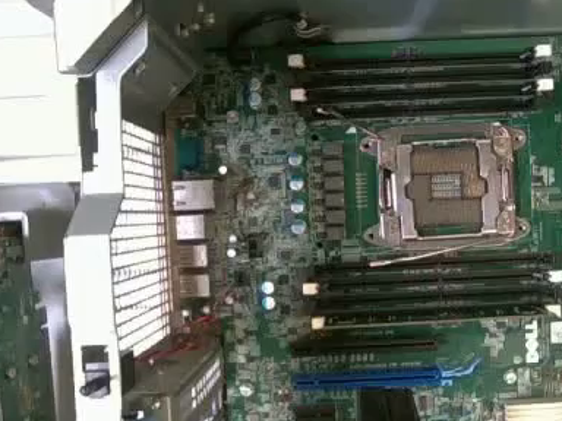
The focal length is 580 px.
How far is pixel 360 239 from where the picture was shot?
1.155 feet

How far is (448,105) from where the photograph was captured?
13.66 inches

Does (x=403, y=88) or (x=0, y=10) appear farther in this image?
(x=0, y=10)

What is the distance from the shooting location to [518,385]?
0.34 m

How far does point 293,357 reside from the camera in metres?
0.35

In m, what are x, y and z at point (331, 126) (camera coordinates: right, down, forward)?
(0.032, -0.051, 0.356)

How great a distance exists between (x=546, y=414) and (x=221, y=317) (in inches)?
8.24

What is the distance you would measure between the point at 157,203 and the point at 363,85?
142mm

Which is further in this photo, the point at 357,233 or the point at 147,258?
the point at 357,233

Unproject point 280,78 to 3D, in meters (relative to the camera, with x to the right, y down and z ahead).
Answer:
(0.000, -0.081, 0.360)

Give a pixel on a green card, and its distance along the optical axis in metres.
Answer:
(0, 382), 0.330 metres

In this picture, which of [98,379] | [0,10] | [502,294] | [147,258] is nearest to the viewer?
[98,379]

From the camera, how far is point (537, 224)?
1.121ft

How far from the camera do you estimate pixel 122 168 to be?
230mm

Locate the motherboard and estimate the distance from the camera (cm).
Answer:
(460, 239), 34.5 cm

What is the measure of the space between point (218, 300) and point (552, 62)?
25.2 centimetres

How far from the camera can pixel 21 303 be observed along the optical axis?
35.3cm

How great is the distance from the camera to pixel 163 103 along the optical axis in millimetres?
305

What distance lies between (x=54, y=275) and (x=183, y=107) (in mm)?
144
